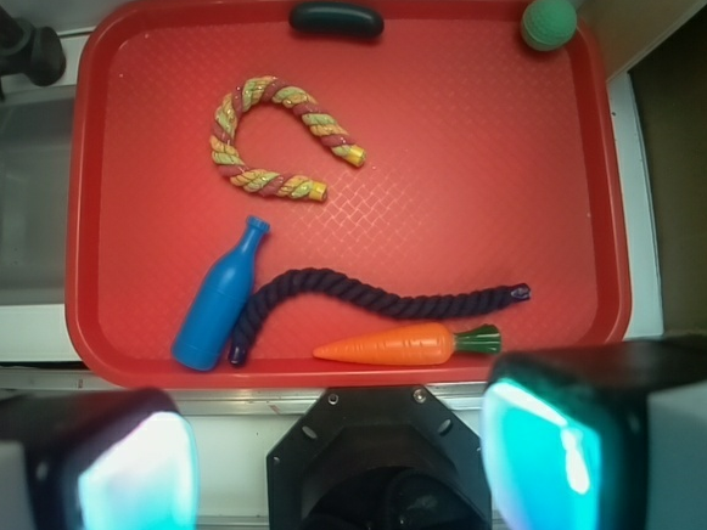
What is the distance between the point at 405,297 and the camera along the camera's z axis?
0.917ft

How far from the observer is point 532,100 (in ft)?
0.990

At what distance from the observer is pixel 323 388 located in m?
0.266

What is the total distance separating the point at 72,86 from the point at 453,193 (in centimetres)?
30.7

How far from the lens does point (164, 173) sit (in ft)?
0.937

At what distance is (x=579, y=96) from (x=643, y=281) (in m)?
0.148

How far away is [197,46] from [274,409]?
0.276 m

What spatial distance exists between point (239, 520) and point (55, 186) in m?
0.283

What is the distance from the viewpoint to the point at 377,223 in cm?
28.8

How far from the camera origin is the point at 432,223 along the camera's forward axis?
290 millimetres

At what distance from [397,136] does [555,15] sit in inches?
5.67

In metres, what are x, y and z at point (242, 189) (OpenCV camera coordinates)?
(-0.079, -0.055, 0.286)

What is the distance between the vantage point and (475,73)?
0.302 meters

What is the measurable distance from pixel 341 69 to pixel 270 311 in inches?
7.31

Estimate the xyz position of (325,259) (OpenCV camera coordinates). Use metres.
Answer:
(-0.020, -0.004, 0.284)

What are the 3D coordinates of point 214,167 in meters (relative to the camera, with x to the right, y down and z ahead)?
(-0.100, -0.071, 0.287)

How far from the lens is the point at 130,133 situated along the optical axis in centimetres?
28.8

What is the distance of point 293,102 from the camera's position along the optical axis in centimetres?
28.8
